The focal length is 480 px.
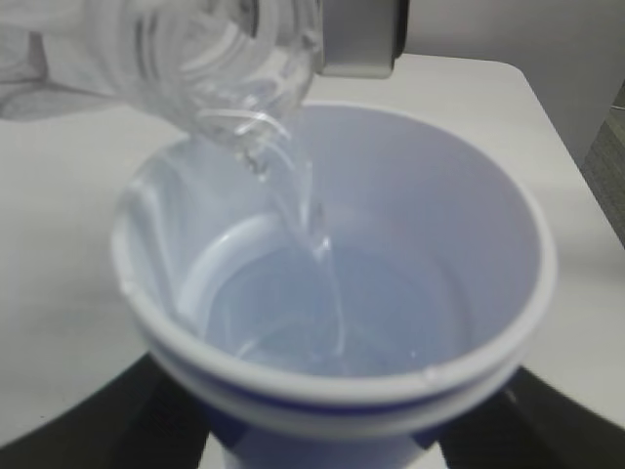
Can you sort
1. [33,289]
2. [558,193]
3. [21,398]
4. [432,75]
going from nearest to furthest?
1. [21,398]
2. [33,289]
3. [558,193]
4. [432,75]

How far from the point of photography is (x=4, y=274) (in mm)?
288

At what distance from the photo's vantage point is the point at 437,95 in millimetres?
516

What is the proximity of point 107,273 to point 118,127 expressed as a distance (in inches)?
7.00

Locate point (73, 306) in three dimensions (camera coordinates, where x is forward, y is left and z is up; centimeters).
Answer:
(27.2, 13.4, -4.9)

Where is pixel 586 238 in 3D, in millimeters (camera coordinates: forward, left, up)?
(347, -196, -15)

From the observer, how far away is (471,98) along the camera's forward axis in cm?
51.5

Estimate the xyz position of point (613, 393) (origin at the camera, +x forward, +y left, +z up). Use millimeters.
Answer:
(252, -157, -91)

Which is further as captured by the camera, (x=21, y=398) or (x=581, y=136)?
(x=581, y=136)

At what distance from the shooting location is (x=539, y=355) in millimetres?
267

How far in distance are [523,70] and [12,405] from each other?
63.7cm

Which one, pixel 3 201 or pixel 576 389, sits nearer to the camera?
pixel 576 389

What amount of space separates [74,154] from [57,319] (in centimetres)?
17.0

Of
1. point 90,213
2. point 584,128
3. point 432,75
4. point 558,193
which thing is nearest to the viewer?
point 90,213

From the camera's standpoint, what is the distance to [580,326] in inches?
11.20

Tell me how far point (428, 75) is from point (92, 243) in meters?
0.408

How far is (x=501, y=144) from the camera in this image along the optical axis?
0.444 m

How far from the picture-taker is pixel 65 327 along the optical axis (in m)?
0.260

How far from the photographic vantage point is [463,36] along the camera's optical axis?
601mm

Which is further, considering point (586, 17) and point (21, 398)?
point (586, 17)

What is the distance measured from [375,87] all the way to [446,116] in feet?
0.291

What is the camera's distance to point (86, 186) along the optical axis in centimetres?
35.8
